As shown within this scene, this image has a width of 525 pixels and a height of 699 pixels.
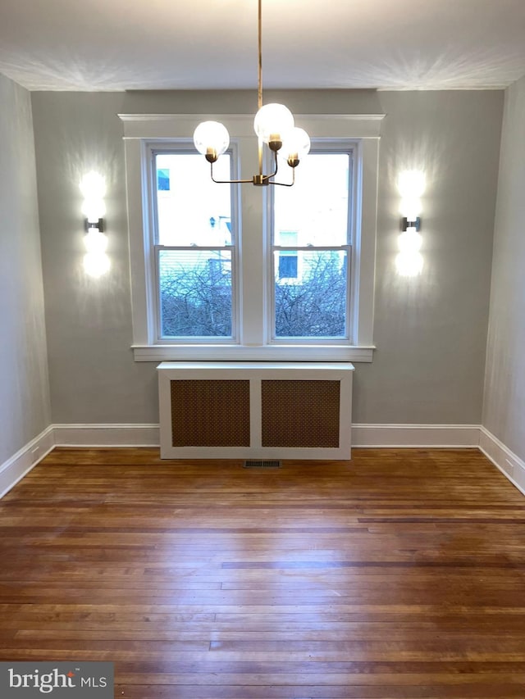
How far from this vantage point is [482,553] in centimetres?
251

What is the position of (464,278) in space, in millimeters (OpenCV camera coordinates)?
(1635, -577, 3717)

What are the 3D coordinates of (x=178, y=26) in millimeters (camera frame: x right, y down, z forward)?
(-459, -1763, 2508)

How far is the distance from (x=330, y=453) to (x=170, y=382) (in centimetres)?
140

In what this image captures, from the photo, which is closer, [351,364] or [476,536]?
[476,536]

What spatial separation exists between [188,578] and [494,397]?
2724 millimetres

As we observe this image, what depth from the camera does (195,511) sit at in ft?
9.67

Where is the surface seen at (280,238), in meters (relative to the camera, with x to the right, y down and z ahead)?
(0.15, -0.92, 3.80)

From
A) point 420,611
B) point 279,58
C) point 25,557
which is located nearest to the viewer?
point 420,611

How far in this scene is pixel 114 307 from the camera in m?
3.80

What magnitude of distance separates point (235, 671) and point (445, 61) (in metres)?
3.56

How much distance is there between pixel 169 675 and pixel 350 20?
10.5 ft

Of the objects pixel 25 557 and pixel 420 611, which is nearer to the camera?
pixel 420 611

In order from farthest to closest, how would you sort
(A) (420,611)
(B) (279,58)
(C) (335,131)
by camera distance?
1. (C) (335,131)
2. (B) (279,58)
3. (A) (420,611)

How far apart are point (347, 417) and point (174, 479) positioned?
1.42 m

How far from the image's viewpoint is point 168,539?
8.67 feet

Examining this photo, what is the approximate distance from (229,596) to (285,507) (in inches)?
34.6

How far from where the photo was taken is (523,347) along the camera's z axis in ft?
10.6

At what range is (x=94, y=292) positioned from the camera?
378 cm

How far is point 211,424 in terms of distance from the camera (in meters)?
3.70

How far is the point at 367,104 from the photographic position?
3.52 meters

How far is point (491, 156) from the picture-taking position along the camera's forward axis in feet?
11.7

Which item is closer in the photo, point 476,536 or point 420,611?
point 420,611
